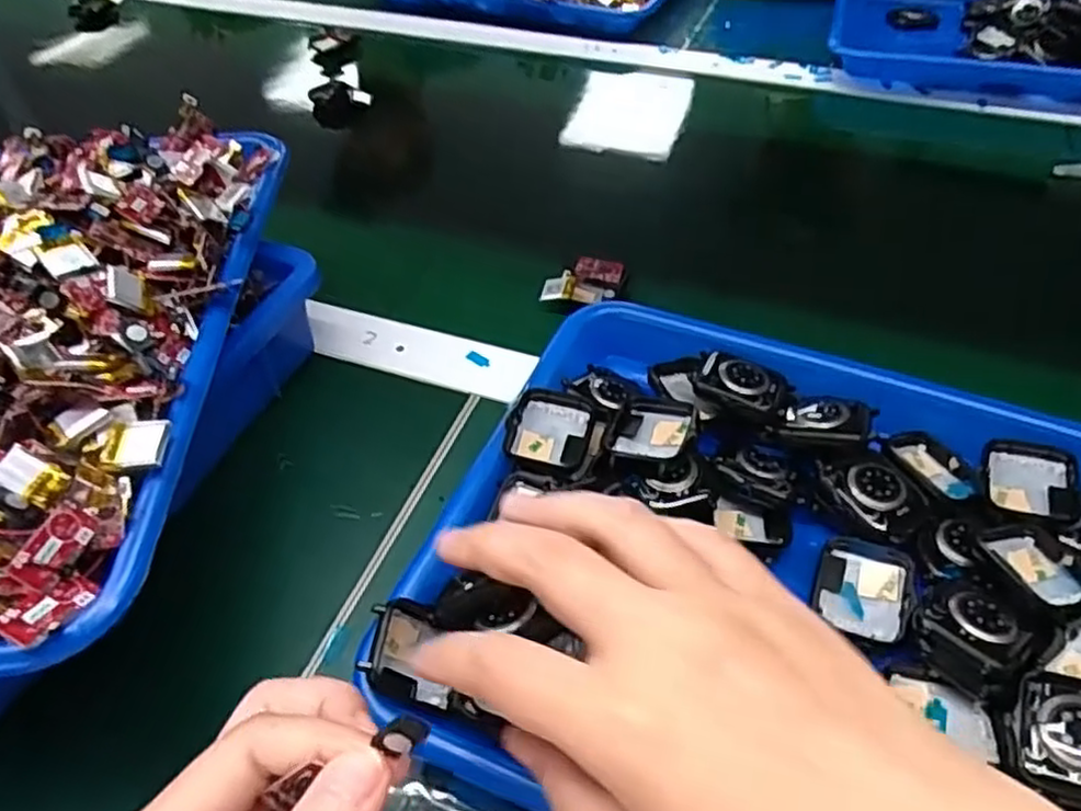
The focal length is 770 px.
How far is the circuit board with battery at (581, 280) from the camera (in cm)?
48.4
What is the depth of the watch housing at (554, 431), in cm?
35.1
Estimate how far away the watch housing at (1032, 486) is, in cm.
33.8
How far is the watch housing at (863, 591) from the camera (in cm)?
31.3
